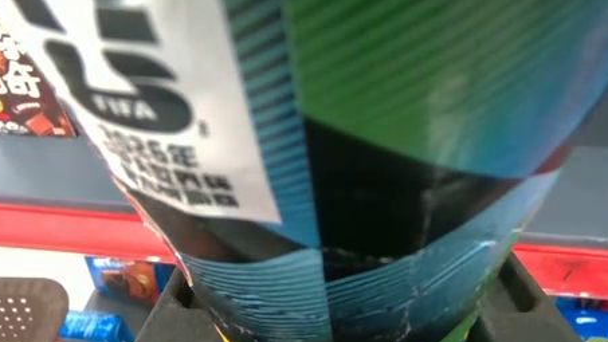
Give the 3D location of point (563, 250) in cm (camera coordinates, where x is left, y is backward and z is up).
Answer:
(-20.4, -34.5, -6.2)

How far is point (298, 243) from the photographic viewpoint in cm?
4.8

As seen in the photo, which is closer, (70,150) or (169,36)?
(169,36)

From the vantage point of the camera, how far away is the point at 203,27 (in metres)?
0.03

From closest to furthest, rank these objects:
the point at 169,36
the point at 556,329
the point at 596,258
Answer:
the point at 169,36 < the point at 556,329 < the point at 596,258

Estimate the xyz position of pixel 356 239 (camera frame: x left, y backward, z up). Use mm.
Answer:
(-6, -47, -7)

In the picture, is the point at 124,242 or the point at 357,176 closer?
the point at 357,176

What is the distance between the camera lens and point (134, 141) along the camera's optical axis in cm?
4.2

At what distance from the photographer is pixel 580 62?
0.04 m

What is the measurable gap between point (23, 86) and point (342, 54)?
1.429 feet

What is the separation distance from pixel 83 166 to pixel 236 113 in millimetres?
405

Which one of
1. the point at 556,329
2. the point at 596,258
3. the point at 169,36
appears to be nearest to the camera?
the point at 169,36

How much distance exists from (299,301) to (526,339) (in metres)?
0.04

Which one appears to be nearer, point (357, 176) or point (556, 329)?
point (357, 176)

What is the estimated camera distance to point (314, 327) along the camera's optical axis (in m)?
0.06

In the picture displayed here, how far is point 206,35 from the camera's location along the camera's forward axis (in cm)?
3.3

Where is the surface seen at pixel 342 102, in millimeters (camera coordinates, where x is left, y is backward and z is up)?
(-3, -35, 5)

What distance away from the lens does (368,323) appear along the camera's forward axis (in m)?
0.06

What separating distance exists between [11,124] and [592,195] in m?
0.53

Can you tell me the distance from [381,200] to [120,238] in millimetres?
363

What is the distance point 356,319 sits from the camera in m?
0.06

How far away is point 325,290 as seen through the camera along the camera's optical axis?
0.175 feet
